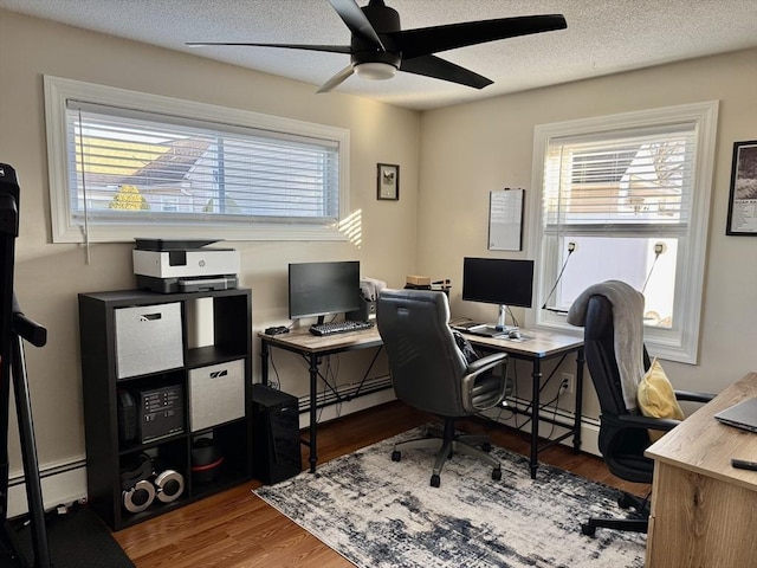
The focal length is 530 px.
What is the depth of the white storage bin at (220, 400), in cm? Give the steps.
Edges: (243, 359), (191, 431)
Actual size ≈ 46.9 cm
Size in pixels = √((243 − 191)² + (431 − 359)²) = 89 px
Distance = focal length × actual size / size in pixels = 530 × 46.9 / 89 = 279.3 cm
